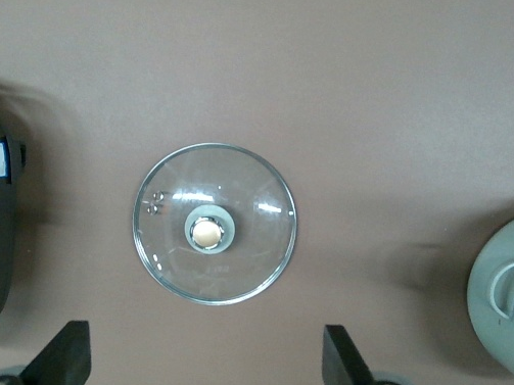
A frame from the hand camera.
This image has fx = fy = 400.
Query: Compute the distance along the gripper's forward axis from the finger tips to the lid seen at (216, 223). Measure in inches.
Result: 14.3 inches.
